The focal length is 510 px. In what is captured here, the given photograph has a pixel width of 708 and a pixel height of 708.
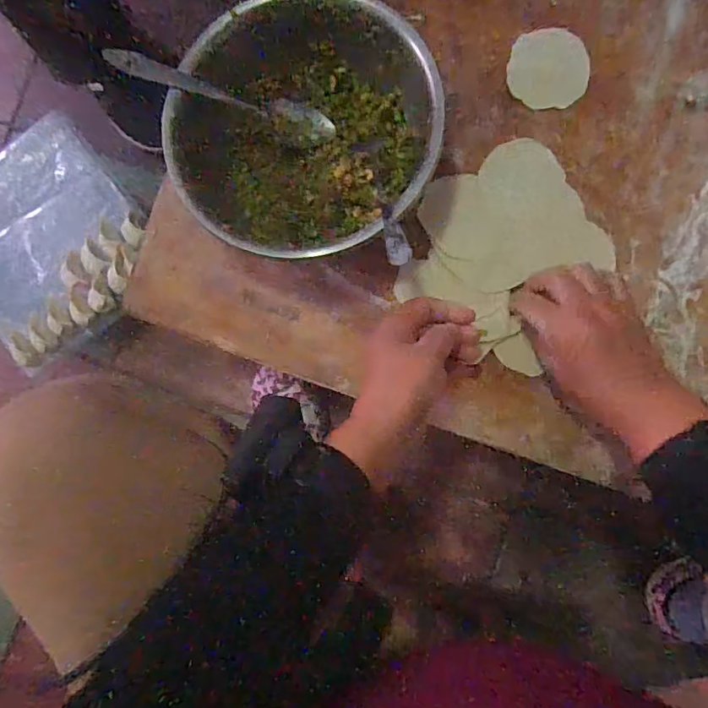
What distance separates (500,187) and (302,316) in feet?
0.716

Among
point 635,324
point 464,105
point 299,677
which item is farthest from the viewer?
point 464,105

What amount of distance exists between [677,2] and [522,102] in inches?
6.56

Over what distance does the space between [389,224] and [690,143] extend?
308mm

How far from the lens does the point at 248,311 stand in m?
0.479

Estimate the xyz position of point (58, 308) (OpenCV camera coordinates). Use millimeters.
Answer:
(-391, -60, 676)

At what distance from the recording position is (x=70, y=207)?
0.708 m

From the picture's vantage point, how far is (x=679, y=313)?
1.450ft

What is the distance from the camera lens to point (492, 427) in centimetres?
44.3

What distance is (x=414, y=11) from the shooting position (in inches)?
19.00

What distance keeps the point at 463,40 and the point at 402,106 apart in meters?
0.098

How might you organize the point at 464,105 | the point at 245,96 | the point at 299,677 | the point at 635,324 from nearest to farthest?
the point at 299,677, the point at 635,324, the point at 245,96, the point at 464,105

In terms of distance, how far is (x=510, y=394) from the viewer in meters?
0.445

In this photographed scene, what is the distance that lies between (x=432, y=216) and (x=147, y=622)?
378 millimetres

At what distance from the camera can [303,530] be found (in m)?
0.330

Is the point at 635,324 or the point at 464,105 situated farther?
the point at 464,105

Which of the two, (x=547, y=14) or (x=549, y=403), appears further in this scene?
(x=547, y=14)

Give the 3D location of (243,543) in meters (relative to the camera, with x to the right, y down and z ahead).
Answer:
(-0.068, 0.117, 0.315)

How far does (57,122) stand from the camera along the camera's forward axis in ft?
2.351

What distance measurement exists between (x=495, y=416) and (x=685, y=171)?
0.277 metres

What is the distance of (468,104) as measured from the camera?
47.9cm

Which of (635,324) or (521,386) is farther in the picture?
(521,386)

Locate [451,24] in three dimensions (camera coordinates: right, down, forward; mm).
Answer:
(92, -313, 483)
